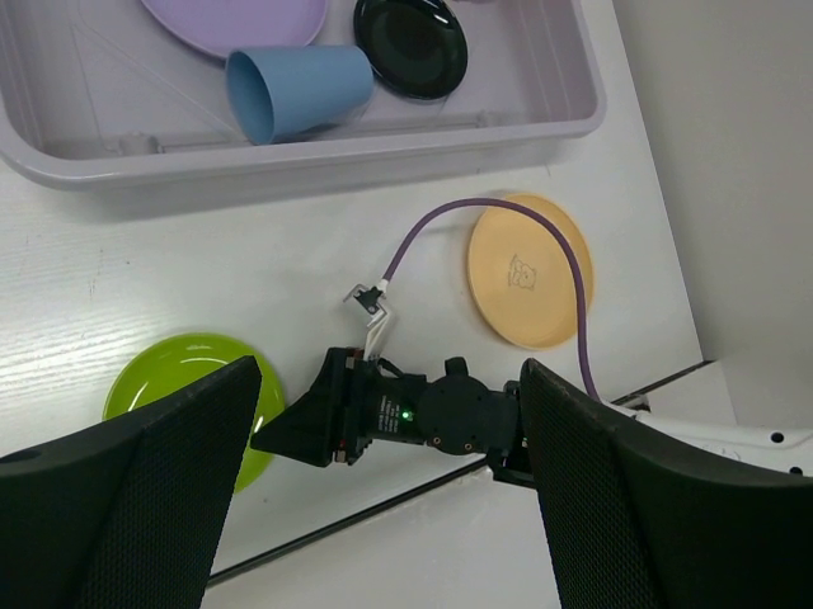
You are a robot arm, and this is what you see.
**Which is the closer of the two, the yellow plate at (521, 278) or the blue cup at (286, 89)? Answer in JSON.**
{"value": "blue cup"}

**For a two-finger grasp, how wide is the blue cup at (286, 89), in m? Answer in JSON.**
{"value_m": 0.075}

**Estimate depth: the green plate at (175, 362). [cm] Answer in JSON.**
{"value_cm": 44.4}

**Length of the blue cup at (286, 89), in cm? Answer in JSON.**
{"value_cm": 14.4}

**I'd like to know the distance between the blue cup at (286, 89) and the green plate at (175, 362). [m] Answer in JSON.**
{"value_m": 0.264}

